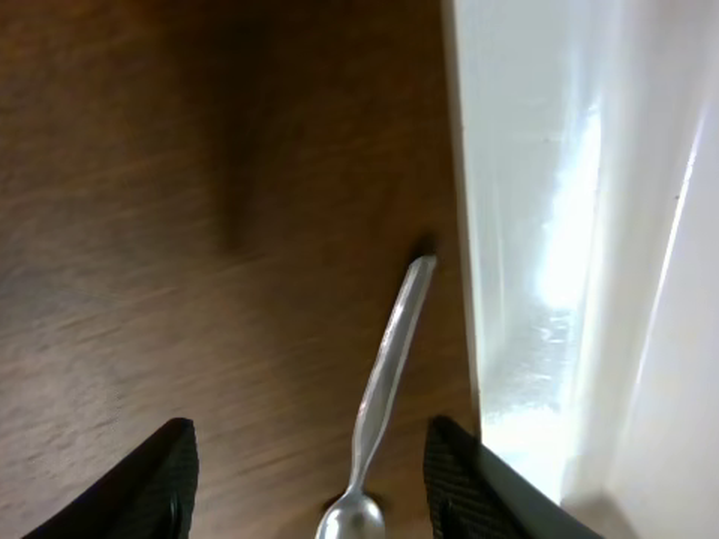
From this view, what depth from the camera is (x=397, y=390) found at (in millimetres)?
149

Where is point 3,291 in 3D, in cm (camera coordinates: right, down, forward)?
(-7.6, 0.5, 9.7)

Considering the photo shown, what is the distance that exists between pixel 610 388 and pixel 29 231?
7.41 inches

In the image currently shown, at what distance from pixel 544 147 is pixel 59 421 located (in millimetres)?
142

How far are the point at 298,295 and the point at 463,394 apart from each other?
70mm

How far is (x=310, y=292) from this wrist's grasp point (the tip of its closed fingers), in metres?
0.039

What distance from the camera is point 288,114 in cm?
9.5

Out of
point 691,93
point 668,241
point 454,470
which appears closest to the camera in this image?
point 454,470

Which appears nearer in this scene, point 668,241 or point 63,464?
point 63,464

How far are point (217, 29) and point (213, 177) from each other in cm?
2.8

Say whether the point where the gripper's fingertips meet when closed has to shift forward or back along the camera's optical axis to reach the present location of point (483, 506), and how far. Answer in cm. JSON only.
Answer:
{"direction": "back", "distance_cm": 2.8}

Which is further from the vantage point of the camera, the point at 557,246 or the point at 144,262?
the point at 557,246

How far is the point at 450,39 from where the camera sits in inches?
3.81

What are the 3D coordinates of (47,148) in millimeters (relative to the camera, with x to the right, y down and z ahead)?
(-59, -23, 87)

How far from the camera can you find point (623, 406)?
0.191 m

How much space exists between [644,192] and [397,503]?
5.34 inches

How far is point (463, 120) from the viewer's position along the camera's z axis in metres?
0.114

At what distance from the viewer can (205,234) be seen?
10.5 centimetres

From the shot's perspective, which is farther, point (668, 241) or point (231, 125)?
point (668, 241)

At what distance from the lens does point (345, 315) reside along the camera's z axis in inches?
5.06

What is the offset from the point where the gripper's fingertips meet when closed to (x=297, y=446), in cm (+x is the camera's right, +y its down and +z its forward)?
(-1.0, 2.2, 5.7)

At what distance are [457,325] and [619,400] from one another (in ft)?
0.292

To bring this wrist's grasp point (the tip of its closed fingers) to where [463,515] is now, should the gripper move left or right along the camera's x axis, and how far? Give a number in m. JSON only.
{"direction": "right", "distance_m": 0.025}

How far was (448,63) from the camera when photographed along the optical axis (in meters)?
0.099

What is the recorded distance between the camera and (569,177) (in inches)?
5.20

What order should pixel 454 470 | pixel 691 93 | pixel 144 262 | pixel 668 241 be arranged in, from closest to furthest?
pixel 454 470
pixel 144 262
pixel 691 93
pixel 668 241

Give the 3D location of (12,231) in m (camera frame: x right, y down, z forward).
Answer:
(-0.071, -0.008, 0.093)
